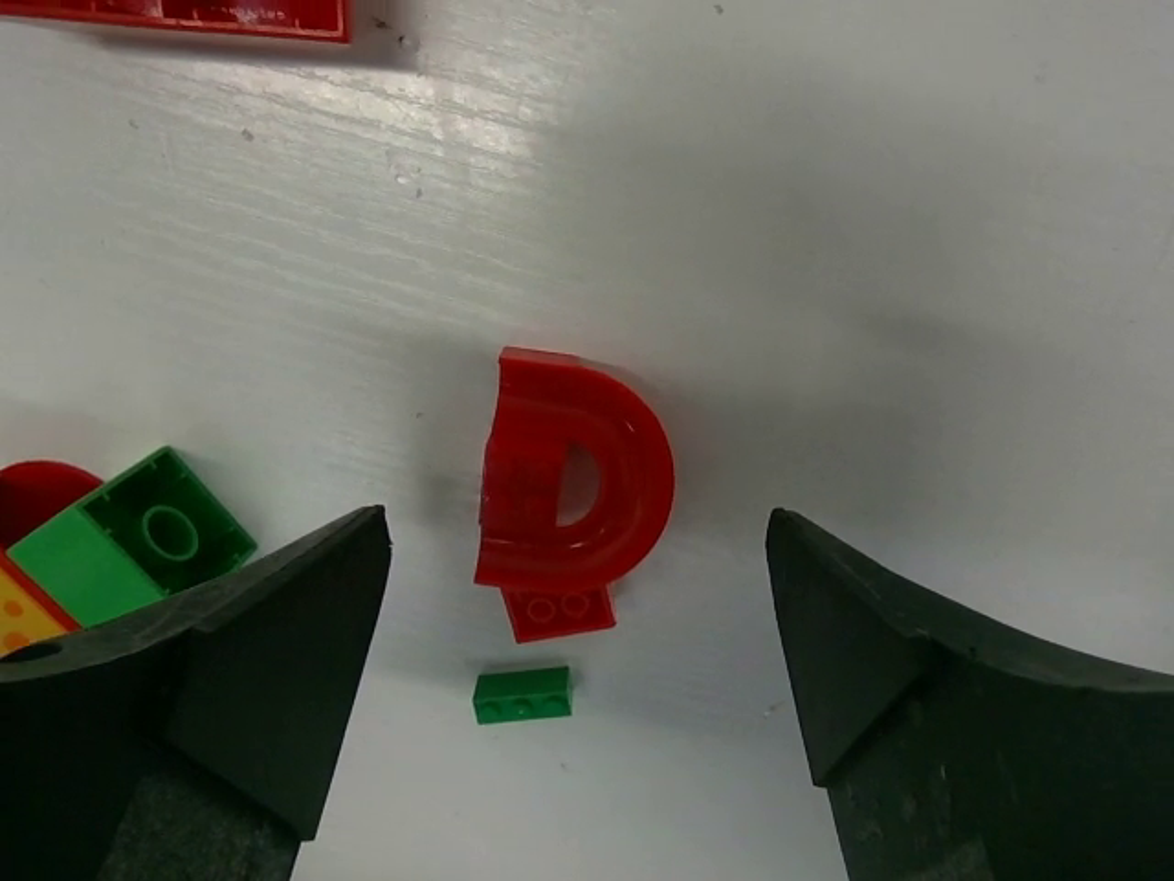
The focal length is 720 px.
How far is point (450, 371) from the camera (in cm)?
15.5
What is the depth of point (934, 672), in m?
0.074
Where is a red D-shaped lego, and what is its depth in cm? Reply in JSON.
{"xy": [553, 568], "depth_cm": 15.3}
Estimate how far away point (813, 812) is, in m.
0.200
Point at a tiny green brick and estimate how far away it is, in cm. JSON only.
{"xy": [523, 696], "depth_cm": 17.5}
